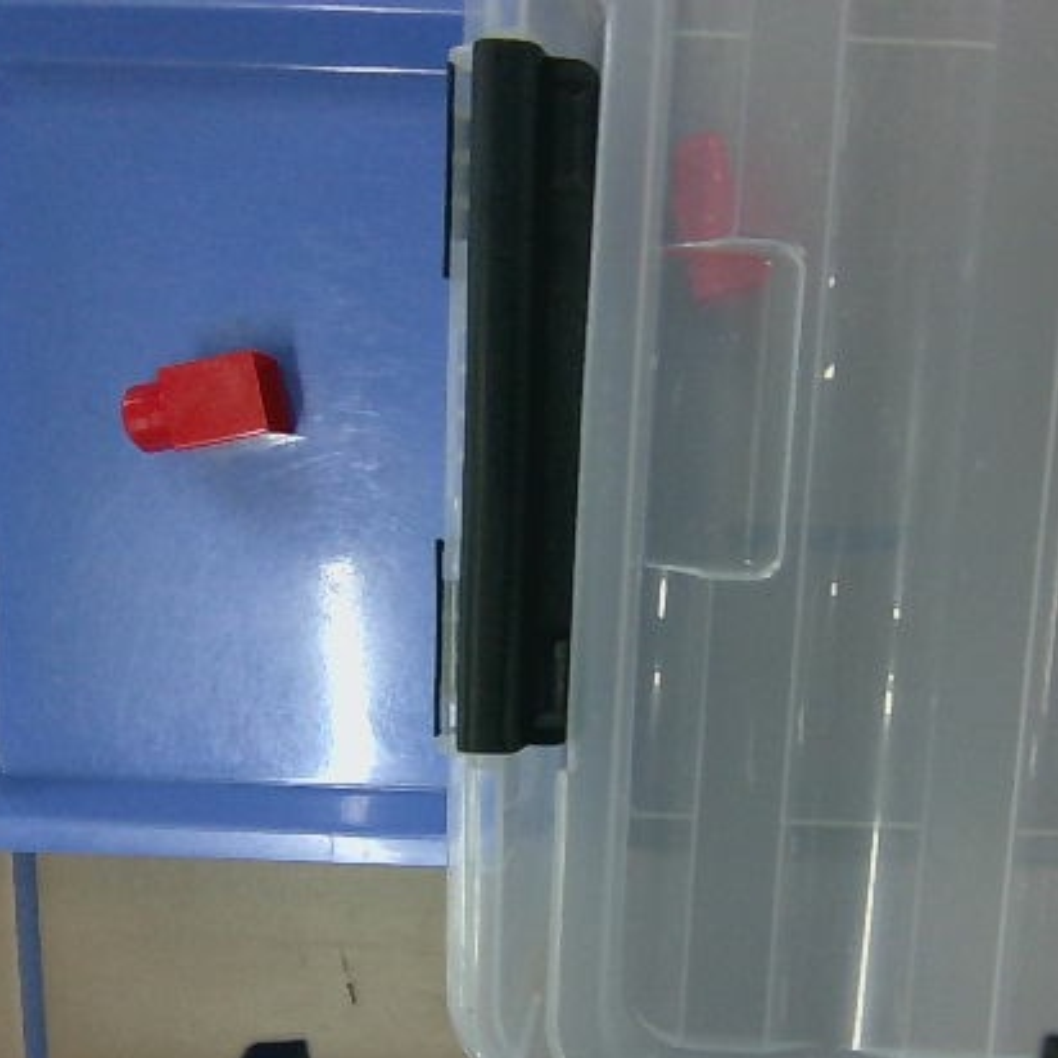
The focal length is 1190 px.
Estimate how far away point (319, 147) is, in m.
0.46
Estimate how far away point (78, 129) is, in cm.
45.6
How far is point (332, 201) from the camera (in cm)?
46.0
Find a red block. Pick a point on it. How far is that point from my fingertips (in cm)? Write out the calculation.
Where the fingertips would meet: at (684, 1047), depth ≈ 16.0 cm
Red block: at (216, 399), depth ≈ 44.6 cm
Forward = object depth - fingertip depth = 44.6 - 16.0 = 28.6 cm
Right of the fingertips ≈ -15.4 cm
Down from the fingertips ≈ -13.9 cm
Total distance = √(forward² + right² + down²) = √(28.6² + (-15.4)² + (-13.9)²) = 35.3 cm
